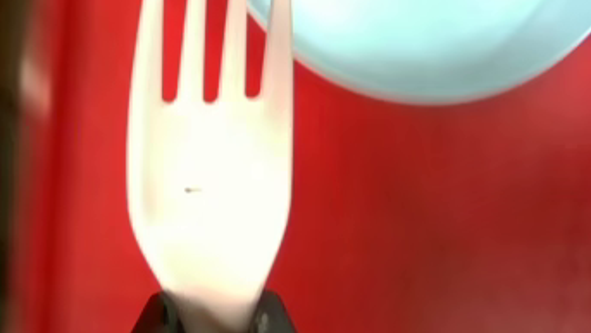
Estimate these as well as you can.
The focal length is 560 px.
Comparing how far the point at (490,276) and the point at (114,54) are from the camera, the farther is the point at (490,276).
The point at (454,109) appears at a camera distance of 26 cm.
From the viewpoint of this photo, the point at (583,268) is 29 cm away.
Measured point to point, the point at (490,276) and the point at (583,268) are 5 cm apart.
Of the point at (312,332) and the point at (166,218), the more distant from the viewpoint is the point at (312,332).
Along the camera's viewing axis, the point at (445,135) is 26 cm out.
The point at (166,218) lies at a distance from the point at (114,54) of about 15 cm.
